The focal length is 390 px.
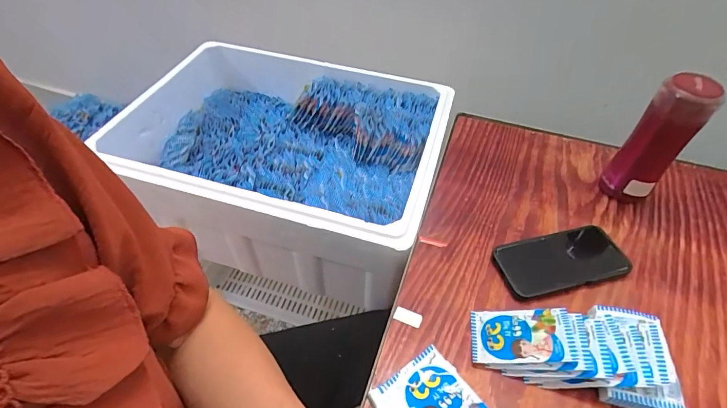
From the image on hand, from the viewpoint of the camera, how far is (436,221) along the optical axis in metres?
0.567

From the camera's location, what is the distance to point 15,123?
18.8cm

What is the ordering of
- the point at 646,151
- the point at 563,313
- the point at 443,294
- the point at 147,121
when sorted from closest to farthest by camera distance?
the point at 563,313 < the point at 443,294 < the point at 646,151 < the point at 147,121

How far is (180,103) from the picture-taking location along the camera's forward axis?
0.822 m

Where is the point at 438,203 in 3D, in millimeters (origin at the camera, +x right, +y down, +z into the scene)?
(116, 0, 599)

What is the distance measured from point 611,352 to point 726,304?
21.6cm

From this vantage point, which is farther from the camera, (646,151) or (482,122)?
(482,122)

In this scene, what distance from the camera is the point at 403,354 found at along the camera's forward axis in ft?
1.429

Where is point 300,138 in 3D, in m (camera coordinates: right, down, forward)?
(-0.137, -0.142, 0.840)

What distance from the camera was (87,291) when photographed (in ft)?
0.654

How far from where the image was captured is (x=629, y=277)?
19.75 inches

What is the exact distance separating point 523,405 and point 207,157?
0.692 m

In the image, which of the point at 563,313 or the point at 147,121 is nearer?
the point at 563,313

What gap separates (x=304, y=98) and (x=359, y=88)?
121mm

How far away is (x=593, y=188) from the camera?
0.614m

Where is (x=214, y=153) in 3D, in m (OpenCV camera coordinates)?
(-0.307, -0.104, 0.800)

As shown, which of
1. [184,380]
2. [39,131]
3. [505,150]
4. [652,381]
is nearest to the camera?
[39,131]

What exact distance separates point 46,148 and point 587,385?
1.590 feet

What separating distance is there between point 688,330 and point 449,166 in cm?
36.7

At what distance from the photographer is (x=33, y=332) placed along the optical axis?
183 mm

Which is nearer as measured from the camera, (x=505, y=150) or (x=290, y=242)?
(x=290, y=242)

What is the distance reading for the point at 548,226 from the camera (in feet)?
1.835

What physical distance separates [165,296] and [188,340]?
0.203 feet
